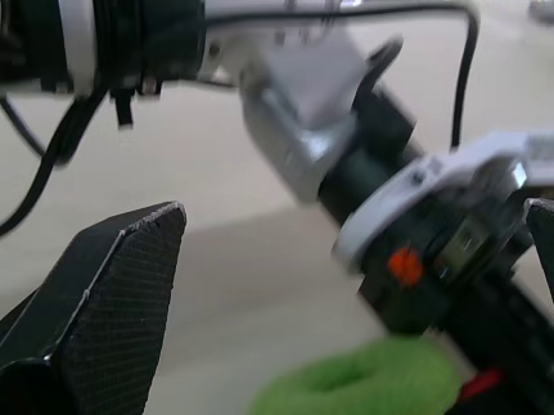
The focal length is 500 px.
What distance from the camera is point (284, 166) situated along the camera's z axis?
0.772ft

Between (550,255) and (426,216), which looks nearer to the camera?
(550,255)

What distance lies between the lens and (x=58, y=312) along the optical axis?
0.06 meters

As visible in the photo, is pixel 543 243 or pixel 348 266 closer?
pixel 543 243

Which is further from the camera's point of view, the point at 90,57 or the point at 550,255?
the point at 90,57

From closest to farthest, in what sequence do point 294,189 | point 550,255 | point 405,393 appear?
point 550,255, point 405,393, point 294,189

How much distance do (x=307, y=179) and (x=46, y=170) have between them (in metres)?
0.12

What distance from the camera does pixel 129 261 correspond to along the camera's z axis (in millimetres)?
76

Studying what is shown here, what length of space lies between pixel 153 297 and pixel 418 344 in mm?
130

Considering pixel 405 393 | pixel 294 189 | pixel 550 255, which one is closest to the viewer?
pixel 550 255

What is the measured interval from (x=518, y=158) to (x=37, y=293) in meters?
0.19

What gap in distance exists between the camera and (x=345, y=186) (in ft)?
0.71

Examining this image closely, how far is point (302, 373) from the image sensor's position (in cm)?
18.7

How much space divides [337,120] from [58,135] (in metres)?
0.12

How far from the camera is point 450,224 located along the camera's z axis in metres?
0.18

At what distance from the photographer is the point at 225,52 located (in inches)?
8.92

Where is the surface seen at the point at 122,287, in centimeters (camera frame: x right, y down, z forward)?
(-2.2, 1.1, 7.3)

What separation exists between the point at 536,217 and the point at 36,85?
0.18 metres

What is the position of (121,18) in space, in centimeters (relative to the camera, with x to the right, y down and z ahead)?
(-5.9, -7.2, 19.0)

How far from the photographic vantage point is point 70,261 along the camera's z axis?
7.3 centimetres

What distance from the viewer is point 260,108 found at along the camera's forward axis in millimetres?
236

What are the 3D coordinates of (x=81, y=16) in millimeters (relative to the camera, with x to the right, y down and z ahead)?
(-71, -70, 182)

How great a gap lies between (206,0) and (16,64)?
7.8 cm
